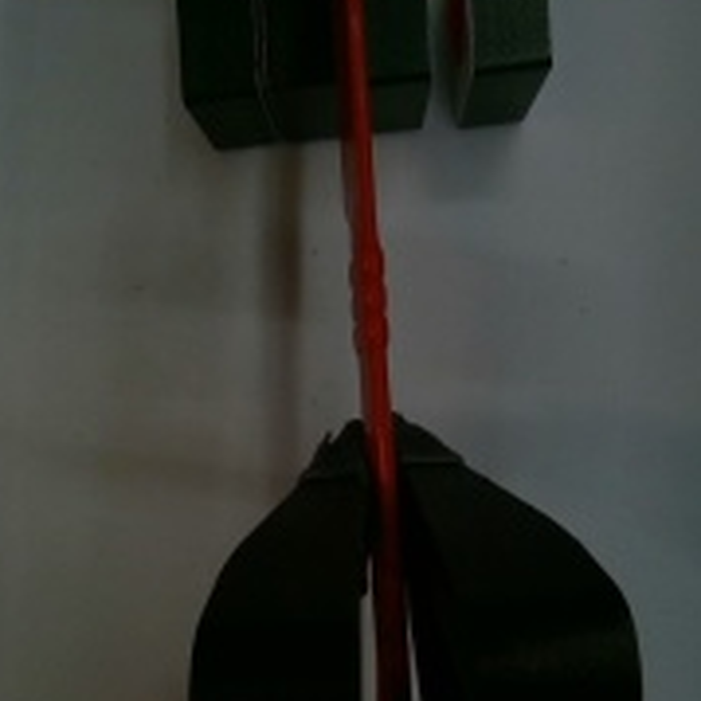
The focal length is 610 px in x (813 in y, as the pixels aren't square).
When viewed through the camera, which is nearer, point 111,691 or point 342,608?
point 342,608

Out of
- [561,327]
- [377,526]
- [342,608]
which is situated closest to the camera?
[342,608]

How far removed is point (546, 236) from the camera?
19.7 cm

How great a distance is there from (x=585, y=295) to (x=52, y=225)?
0.17 meters

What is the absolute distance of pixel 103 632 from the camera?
0.20 metres

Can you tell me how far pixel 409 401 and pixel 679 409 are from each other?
8.6 centimetres

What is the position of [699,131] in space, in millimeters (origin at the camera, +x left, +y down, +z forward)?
(-111, -52, 195)

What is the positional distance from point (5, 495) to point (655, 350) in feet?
0.71

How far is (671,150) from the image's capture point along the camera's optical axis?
0.641 feet

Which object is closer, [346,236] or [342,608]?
[342,608]

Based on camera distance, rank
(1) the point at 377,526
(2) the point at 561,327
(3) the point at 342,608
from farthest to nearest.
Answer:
1. (2) the point at 561,327
2. (1) the point at 377,526
3. (3) the point at 342,608

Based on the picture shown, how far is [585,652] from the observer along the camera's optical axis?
0.07 m

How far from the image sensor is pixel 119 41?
20.4 centimetres

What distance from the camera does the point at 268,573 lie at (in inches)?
3.22

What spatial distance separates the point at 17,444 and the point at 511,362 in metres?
0.16

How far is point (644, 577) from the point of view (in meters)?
0.19

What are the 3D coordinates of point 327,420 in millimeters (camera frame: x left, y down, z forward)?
(8, 17, 198)

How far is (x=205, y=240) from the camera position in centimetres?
20.1

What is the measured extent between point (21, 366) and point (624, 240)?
20.0 cm

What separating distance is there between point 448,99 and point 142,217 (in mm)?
104

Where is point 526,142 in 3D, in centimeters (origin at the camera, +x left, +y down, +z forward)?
(-5.6, -5.0, 19.8)

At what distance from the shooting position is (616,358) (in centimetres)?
19.5
